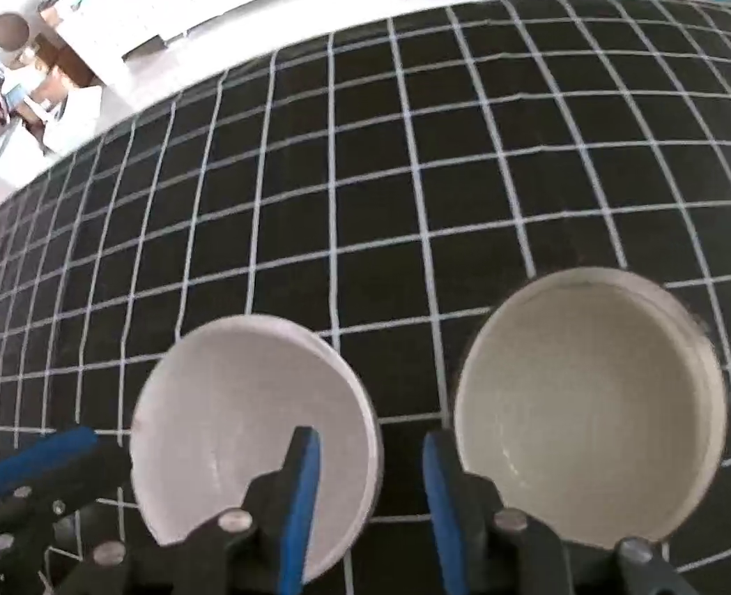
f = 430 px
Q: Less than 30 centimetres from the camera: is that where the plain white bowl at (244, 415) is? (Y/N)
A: Y
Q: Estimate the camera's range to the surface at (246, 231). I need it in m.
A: 0.25 metres
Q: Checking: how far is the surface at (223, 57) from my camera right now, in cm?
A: 108 centimetres
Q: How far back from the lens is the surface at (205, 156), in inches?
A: 12 inches
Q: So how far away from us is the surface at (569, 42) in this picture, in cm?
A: 25 centimetres
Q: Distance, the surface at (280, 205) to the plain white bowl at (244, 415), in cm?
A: 13 centimetres
